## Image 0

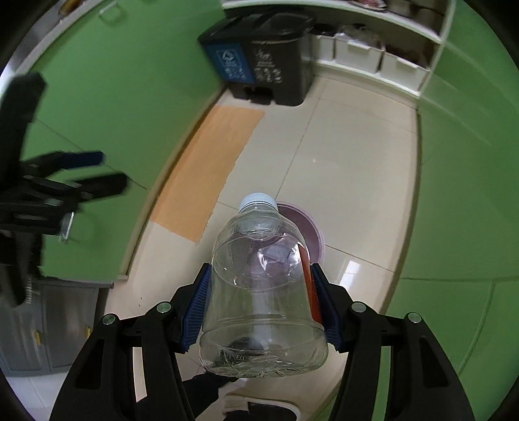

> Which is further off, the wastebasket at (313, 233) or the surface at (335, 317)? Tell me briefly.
The wastebasket at (313, 233), by depth.
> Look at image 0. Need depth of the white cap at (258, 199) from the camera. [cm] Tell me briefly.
About 14.6cm from the camera.
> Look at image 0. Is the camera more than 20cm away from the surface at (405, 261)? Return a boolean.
true
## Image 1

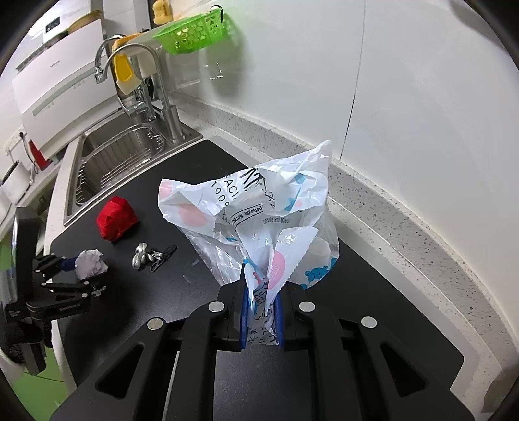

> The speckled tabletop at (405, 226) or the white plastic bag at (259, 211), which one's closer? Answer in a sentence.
The nearer one is the white plastic bag.
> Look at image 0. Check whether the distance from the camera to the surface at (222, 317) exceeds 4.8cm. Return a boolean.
true
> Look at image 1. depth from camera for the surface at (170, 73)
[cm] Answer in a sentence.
It's roughly 50.5cm from the lens.
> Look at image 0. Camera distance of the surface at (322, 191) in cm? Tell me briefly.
Roughly 63.2cm from the viewpoint.
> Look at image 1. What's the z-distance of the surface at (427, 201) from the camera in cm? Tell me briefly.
Looks like 17.1cm.
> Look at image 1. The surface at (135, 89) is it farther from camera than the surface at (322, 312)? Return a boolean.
true
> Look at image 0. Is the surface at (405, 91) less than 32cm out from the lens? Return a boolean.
false
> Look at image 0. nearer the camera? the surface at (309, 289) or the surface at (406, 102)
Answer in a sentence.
The surface at (309, 289) is the nearer one.
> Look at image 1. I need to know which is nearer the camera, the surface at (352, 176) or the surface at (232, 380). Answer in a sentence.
The surface at (232, 380) is closer.
